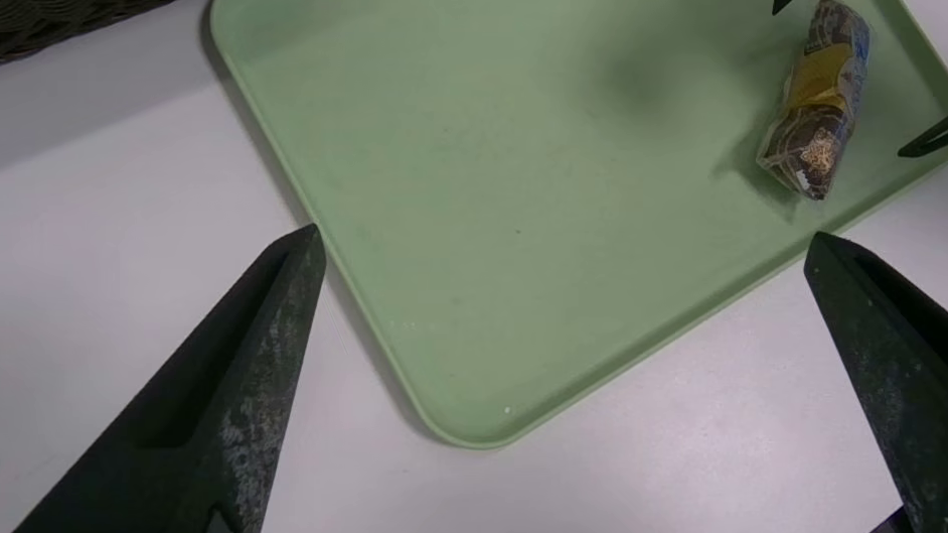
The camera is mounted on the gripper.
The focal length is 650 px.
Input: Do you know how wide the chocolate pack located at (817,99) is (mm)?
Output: 42mm
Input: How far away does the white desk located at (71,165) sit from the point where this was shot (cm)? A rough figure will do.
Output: 30cm
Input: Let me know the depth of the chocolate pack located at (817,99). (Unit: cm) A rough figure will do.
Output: 35cm
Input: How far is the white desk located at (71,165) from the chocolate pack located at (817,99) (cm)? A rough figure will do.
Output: 38cm
